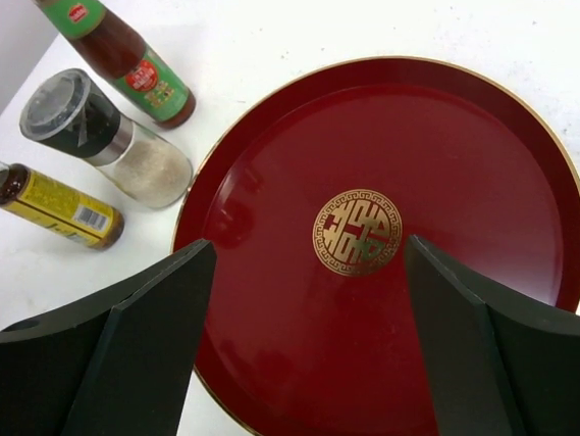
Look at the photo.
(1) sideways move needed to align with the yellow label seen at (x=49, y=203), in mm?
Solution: Left: 218 mm
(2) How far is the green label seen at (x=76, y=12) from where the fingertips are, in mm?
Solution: Roughly 298 mm
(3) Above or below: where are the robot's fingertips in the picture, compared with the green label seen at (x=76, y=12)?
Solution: Below
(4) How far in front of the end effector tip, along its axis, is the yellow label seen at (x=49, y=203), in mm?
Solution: Roughly 124 mm
